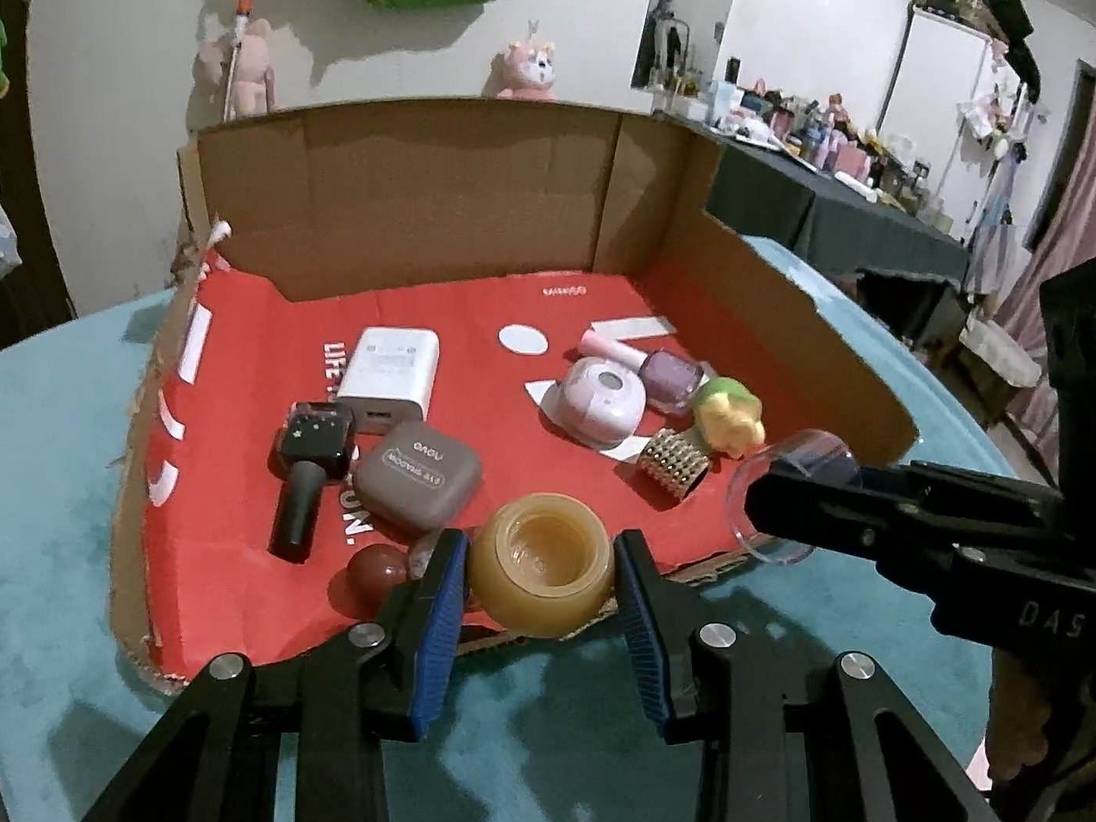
Depth reading at the round waxy jar seen at 544,575?
A: 6.7 centimeters B: 17.2 centimeters C: 10.7 centimeters
C: 10.7 centimeters
What's the minimum gripper opening that fits around the round waxy jar seen at 544,575?
A: 8.2 centimeters B: 3.3 centimeters C: 5.2 centimeters
B: 3.3 centimeters
